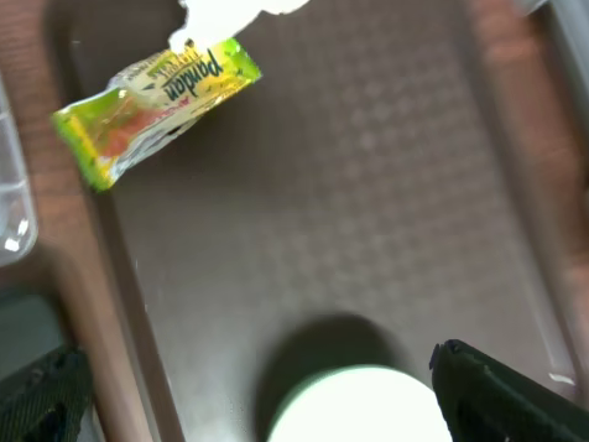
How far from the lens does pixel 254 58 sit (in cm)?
28.5

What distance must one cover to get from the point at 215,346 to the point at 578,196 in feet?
1.001

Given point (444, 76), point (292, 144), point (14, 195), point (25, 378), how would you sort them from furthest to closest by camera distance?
point (444, 76)
point (292, 144)
point (14, 195)
point (25, 378)

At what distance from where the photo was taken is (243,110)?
27.8cm

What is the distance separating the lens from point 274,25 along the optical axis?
0.291 m

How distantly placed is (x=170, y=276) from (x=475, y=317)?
0.715 ft

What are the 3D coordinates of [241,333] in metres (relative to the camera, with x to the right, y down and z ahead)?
(-0.034, 0.073, 0.258)

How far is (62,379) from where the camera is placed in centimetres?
7.9

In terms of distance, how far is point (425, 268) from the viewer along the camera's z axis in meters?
0.296

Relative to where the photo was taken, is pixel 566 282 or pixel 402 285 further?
pixel 566 282

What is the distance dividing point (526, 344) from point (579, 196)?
0.128 meters

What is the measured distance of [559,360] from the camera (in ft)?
1.027

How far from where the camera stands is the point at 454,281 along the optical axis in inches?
11.81

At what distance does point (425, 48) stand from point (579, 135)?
147 millimetres

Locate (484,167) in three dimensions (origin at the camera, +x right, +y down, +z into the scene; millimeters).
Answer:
(144, -41, 319)

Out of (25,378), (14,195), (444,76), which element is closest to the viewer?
(25,378)

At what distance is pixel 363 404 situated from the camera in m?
0.258

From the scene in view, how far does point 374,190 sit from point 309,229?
56 mm

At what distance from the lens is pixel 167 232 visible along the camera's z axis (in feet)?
0.836

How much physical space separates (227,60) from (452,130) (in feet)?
0.580

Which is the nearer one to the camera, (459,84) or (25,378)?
(25,378)

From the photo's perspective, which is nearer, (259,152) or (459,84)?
(259,152)

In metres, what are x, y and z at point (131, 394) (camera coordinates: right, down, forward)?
(-0.099, 0.105, 0.236)
